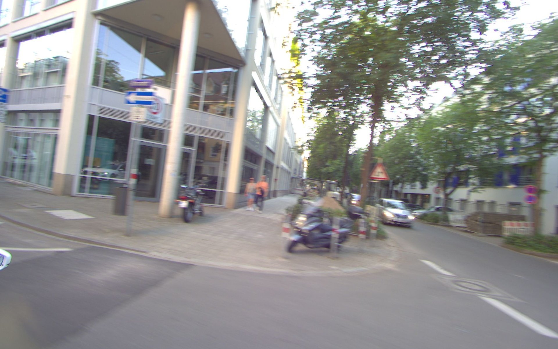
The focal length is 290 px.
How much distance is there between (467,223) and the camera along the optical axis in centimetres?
2323

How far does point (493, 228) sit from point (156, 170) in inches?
832

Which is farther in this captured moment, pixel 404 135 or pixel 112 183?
pixel 404 135

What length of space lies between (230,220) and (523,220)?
19.5m

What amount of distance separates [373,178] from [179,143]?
8332mm

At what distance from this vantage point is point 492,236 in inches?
740

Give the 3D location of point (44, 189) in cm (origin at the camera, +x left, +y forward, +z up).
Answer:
(930, 1128, -27)

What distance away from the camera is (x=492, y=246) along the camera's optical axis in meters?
13.9

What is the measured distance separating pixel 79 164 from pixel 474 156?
3008 centimetres

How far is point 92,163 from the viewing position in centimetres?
1092

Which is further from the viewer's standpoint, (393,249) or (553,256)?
(553,256)

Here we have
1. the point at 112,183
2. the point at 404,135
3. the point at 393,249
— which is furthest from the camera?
the point at 404,135

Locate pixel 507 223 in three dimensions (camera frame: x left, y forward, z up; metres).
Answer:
(-14.44, 18.20, -2.50)

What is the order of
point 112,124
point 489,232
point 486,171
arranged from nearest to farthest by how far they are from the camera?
point 112,124 → point 489,232 → point 486,171

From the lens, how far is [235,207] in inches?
540

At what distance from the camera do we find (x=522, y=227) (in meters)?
18.2

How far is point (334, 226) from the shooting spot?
6854 millimetres

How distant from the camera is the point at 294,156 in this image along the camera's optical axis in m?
50.4

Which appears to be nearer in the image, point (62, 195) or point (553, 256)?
point (62, 195)

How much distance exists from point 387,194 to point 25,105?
218 feet

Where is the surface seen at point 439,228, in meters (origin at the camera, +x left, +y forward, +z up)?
(-11.44, 20.60, -3.20)

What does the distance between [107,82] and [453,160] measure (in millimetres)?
25414

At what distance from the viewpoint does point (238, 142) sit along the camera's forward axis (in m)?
13.4
